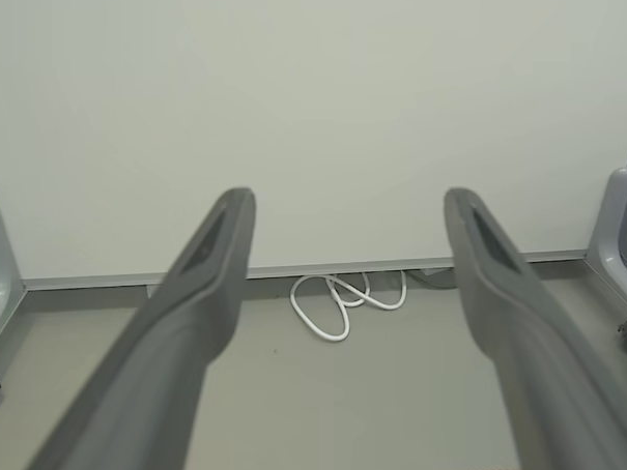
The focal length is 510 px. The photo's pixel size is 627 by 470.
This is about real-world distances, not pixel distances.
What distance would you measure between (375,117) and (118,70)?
336 mm

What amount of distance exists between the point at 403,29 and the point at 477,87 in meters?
0.14

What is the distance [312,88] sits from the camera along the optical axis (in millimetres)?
657

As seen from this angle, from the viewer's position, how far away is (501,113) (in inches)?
27.25

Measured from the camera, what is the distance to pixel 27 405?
71.0 cm

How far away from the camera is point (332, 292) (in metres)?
0.88

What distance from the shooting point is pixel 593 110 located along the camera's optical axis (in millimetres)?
699

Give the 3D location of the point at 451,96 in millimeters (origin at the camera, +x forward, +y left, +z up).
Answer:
(675, -194, 193)

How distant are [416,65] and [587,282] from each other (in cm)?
54.7

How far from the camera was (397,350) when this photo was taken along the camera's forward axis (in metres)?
0.78

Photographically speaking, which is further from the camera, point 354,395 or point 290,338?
point 290,338

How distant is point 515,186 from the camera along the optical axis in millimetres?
767

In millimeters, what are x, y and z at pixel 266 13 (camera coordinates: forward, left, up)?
(600, 57, 272)

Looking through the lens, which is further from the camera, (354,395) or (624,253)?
(624,253)

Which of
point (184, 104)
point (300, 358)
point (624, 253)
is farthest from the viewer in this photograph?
point (624, 253)

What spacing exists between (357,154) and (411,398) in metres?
0.34

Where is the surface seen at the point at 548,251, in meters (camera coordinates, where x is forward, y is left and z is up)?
(0.846, -0.409, -0.030)

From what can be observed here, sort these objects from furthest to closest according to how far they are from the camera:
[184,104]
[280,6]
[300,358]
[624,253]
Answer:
[624,253] → [300,358] → [184,104] → [280,6]

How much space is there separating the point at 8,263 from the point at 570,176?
0.85 meters

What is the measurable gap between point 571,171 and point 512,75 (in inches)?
8.07

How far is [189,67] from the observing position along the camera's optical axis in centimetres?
63.2

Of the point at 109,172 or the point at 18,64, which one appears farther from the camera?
the point at 109,172

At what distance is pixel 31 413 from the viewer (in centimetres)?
70.0
